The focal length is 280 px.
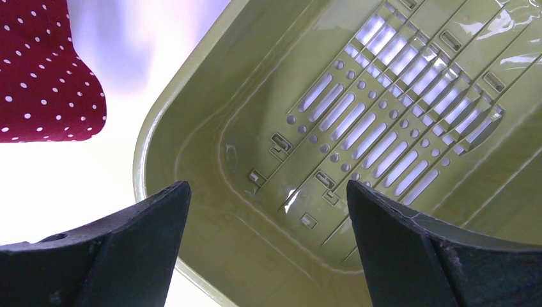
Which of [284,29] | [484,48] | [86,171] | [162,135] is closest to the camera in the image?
[162,135]

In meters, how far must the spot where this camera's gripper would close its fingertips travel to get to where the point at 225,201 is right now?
0.145

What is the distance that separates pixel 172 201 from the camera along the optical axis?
0.123 metres

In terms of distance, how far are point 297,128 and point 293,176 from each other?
0.055 meters

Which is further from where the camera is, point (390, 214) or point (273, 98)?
point (273, 98)

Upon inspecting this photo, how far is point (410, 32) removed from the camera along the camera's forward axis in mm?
291

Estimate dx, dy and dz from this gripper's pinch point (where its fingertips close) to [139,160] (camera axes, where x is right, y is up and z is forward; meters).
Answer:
(-0.073, 0.013, 0.009)

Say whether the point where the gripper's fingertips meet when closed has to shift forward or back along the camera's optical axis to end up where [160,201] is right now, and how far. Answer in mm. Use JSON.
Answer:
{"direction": "back", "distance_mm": 38}

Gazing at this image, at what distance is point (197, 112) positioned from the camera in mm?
204

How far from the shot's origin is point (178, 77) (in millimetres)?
149

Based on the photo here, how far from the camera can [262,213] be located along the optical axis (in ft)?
1.026

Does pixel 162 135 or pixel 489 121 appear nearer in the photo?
pixel 162 135

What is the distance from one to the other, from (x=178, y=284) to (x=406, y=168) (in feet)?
1.023

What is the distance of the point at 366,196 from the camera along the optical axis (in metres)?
0.119

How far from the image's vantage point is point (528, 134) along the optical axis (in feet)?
0.919

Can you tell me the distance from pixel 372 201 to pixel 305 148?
198 mm

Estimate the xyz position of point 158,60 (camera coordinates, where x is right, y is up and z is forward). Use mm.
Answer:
(-127, 107, 313)

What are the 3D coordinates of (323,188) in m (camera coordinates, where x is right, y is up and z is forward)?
(0.061, -0.038, 0.313)

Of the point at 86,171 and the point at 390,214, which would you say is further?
the point at 86,171

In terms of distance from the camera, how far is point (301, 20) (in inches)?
11.12

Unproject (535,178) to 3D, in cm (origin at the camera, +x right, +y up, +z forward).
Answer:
(24.2, -2.1, 25.0)

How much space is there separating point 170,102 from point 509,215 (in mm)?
301

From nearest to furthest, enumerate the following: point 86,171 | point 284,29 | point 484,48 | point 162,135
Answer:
point 162,135, point 284,29, point 484,48, point 86,171

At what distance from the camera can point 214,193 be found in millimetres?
275

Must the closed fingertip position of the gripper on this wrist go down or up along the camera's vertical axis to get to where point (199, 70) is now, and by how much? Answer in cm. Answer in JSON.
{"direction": "up", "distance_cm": 6.4}

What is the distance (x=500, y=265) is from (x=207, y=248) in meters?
0.173

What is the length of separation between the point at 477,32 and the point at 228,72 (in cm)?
26.9
